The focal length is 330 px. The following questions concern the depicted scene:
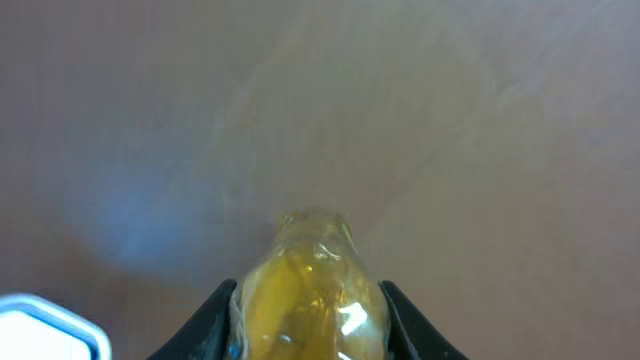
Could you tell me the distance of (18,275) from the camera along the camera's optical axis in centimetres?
27.1

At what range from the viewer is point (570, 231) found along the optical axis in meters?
0.278

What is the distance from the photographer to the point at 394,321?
0.248 feet

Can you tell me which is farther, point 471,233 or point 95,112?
point 471,233

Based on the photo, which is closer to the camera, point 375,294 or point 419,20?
point 375,294

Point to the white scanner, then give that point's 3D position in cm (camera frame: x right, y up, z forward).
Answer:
(41, 325), at (-18.7, -10.0, 21.8)

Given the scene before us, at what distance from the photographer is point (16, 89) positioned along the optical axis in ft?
0.707

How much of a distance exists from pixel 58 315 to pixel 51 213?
78 millimetres

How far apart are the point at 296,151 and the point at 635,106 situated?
25.9cm

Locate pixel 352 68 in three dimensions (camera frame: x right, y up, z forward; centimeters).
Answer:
(2.4, 7.4, 21.8)

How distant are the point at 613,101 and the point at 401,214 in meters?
0.179

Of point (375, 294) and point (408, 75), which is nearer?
point (375, 294)

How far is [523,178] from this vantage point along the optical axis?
0.258 metres

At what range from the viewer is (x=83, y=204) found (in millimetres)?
250

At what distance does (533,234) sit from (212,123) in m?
0.279

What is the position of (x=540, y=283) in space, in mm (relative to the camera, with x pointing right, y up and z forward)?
(207, -97, 298)

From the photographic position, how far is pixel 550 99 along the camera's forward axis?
0.236m

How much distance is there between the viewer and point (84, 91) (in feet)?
0.712
